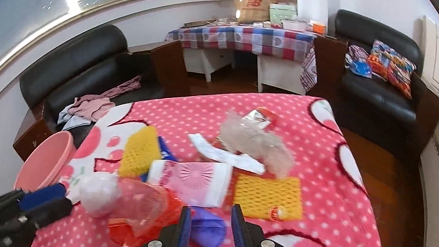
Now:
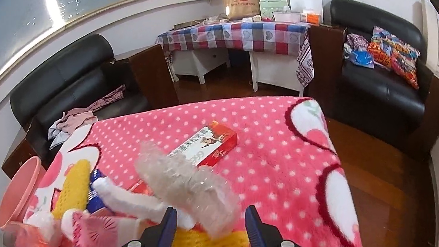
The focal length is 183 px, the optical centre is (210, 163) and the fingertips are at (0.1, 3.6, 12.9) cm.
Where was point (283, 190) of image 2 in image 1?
[313, 155]
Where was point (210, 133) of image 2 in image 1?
[259, 114]
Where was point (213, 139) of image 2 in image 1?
[262, 118]
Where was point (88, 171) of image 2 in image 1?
[155, 136]
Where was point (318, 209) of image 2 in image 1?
[337, 166]
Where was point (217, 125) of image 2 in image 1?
[263, 110]
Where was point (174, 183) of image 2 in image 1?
[255, 139]
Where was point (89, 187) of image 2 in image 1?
[160, 148]
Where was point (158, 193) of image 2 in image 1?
[239, 147]
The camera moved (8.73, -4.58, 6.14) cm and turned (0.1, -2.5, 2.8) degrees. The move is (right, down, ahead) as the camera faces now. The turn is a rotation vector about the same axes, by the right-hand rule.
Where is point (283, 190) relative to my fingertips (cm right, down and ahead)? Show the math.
Match in image 1: (313, 155)
Lens distortion: too large to triangulate
Estimated depth ~ 16.8 cm
Right of the camera ~ 7.2 cm
Down from the camera ~ 2.6 cm
Offset = (right, down, depth) - fingertips = (7.2, 2.6, 16.8) - (0.1, 3.6, 12.9) = (7.1, -1.0, 3.9) cm
Would the fingertips close on that exact spot? no
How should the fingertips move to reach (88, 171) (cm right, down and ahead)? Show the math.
Match in image 1: (155, 136)
Lens distortion: too large to triangulate
Estimated depth ~ 19.3 cm
Right of the camera ~ -15.4 cm
Down from the camera ~ 1.1 cm
Offset = (right, down, depth) - fingertips = (-15.4, 1.1, 19.3) - (0.1, 3.6, 12.9) = (-15.5, -2.5, 6.4) cm
Would the fingertips close on that exact spot? no
